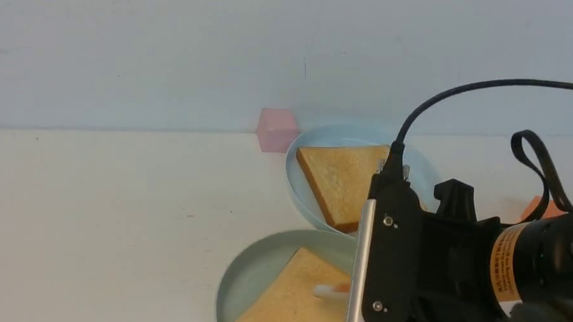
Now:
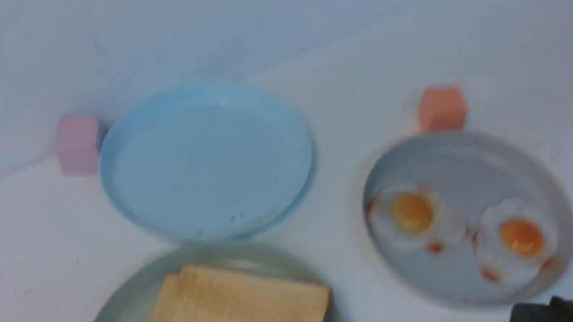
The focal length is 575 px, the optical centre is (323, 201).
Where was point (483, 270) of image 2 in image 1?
out of view
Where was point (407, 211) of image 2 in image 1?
hidden
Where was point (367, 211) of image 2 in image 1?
hidden
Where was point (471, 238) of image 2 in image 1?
out of view
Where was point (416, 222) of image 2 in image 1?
hidden
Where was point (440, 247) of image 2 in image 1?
hidden
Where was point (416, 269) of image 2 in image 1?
out of view
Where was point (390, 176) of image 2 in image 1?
hidden
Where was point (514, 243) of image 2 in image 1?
out of view
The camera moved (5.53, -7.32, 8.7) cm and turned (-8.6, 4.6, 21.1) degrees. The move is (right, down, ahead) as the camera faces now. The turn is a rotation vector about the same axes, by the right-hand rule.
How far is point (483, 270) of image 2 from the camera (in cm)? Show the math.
Same point in image 1: out of view, so can't triangulate
Estimated depth: about 47.6 cm
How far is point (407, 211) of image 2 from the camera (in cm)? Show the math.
Same point in image 1: hidden, so can't triangulate
Estimated depth: about 50.0 cm
